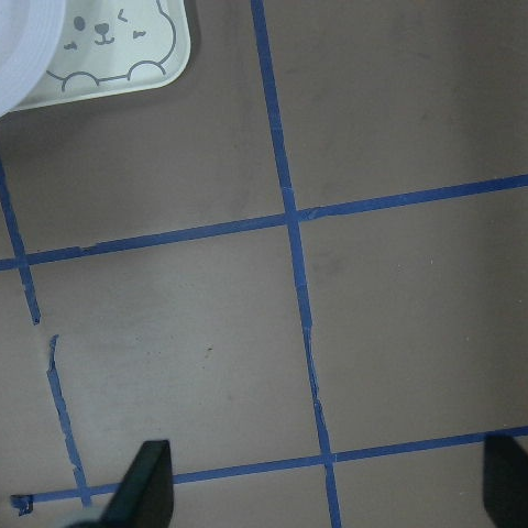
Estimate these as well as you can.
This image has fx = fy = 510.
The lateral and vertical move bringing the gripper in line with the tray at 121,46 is 0.15 meters to the left and 0.20 meters up.
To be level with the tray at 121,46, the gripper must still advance 0.28 meters.
